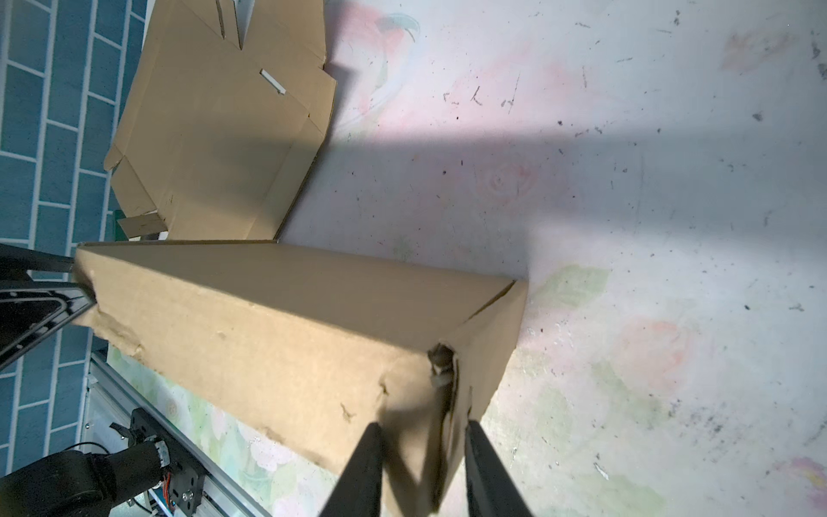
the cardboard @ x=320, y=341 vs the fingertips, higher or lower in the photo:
higher
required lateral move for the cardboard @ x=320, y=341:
left
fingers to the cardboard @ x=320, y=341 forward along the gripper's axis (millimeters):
19
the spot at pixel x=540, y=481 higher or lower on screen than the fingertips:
lower
